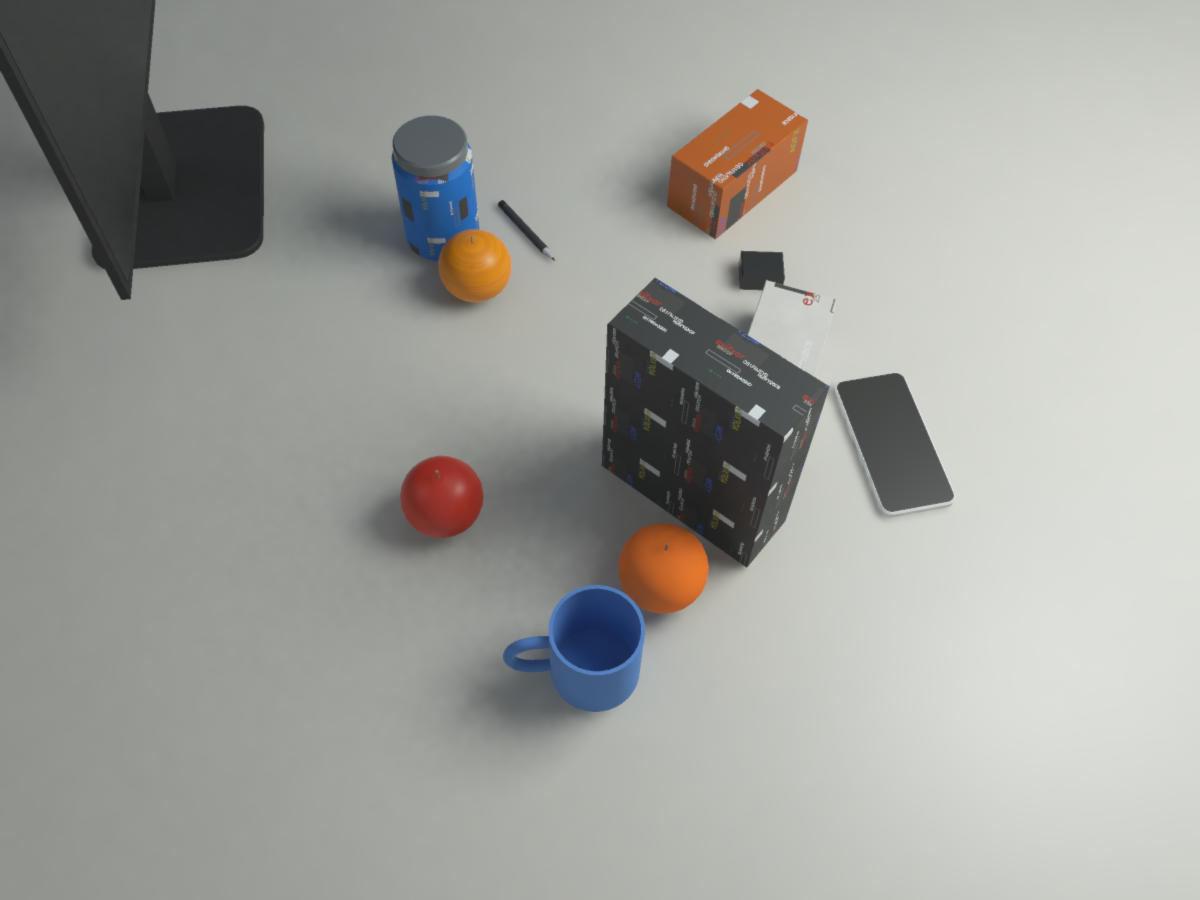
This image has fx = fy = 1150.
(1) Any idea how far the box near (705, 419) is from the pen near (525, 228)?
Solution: around 409 mm
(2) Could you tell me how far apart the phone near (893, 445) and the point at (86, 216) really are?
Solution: around 710 mm
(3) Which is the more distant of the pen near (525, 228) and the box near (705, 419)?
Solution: the pen
